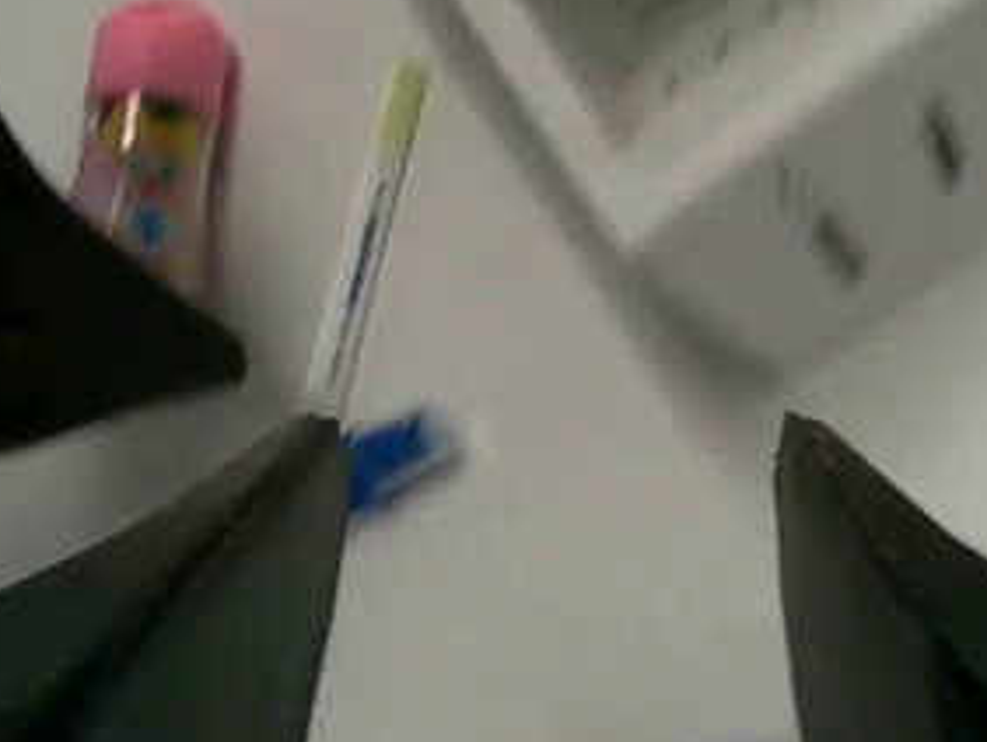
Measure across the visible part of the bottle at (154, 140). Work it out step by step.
Physical size ≈ 4.1 cm
Edges: (84, 130), (215, 150)
Size in pixels = √((215 − 84)² + (150 − 130)²) = 133 px
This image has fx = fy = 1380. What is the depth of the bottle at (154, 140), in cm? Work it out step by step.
Distance from the camera = focal length × physical size ÷ size in pixels = 1380 × 4.1 ÷ 133 = 42.5 cm
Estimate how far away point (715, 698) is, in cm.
35.6
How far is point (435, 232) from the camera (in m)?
0.424
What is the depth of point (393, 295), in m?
0.424
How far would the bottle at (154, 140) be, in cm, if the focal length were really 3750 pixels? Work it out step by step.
Distance from the camera = focal length × physical size ÷ size in pixels = 3750 × 4.1 ÷ 133 = 115.6 cm
